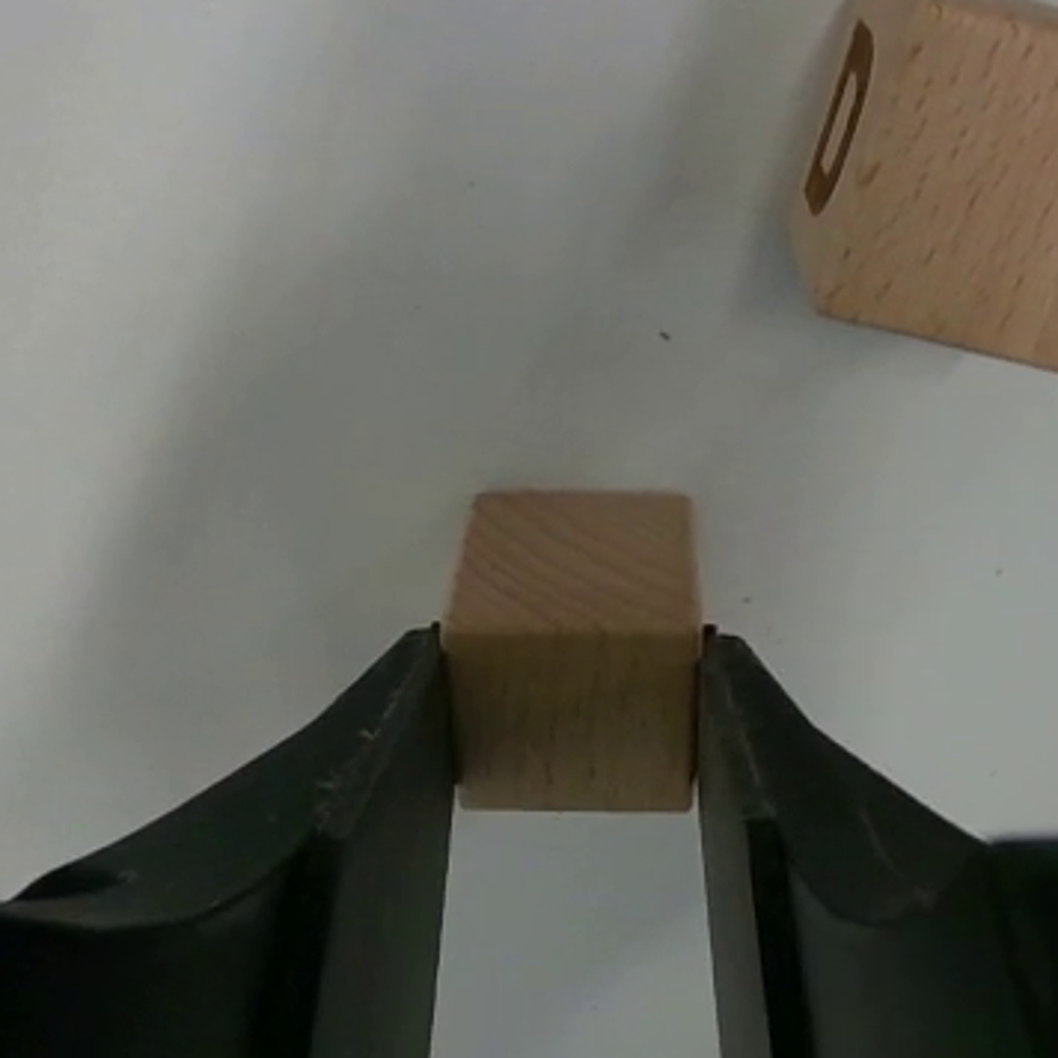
1. From the camera's view, would pushing the placed block at (x=575, y=619) on its right side make it slide toward the small light-tan plain wooden cube at (x=1011, y=144)?
No
2. If tape were laid horizontally from the left edge of the picture, which would it reach only using more tape, the small light-tan plain wooden cube at (x=1011, y=144) or the placed block at (x=575, y=619)?
The small light-tan plain wooden cube
